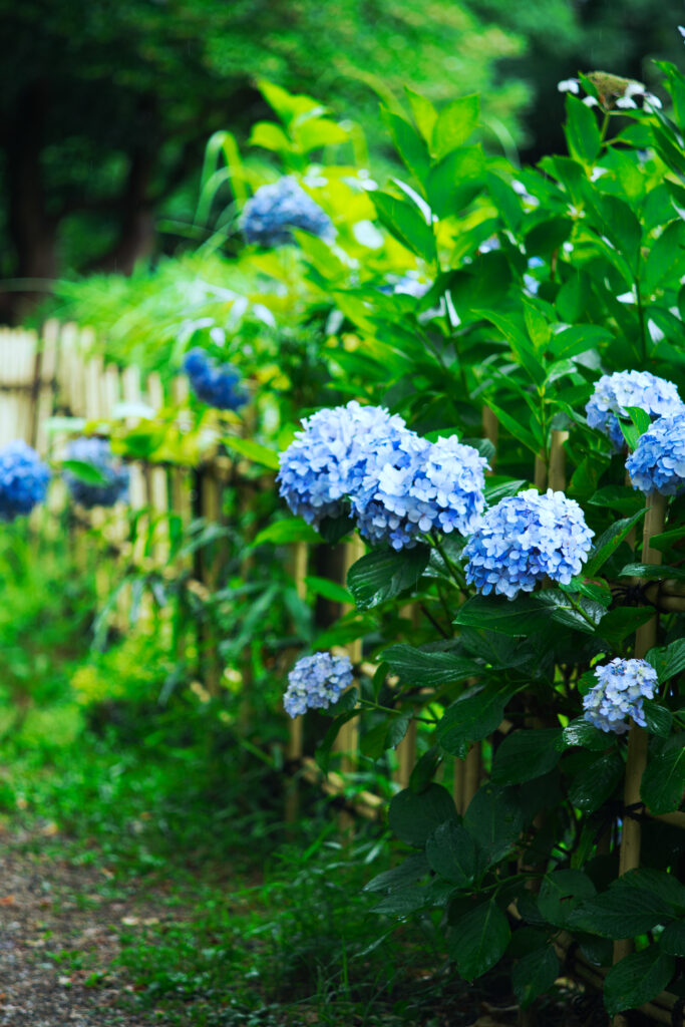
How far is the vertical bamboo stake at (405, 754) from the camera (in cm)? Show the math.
Endpoints: (409, 724), (406, 786)
Physical size ~ 9.2 cm
Apparent size = sqrt((409 - 406)**2 + (786 - 724)**2) = 62 px
Focal length ~ 2500 px
Depth = focal length * physical size / apparent size = 2500 * 9.2 / 62 = 371.0 cm
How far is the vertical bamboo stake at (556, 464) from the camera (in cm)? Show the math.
Endpoints: (559, 430), (556, 490)
Physical size ~ 7.7 cm
Apparent size = sqrt((559 - 556)**2 + (490 - 430)**2) = 60 px
Depth = focal length * physical size / apparent size = 2500 * 7.7 / 60 = 320.8 cm
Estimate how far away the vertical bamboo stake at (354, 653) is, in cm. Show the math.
Endpoints: (353, 536), (344, 772)
Physical size ~ 37.5 cm
Apparent size = sqrt((353 - 344)**2 + (772 - 536)**2) = 236 px
Depth = focal length * physical size / apparent size = 2500 * 37.5 / 236 = 397.2 cm
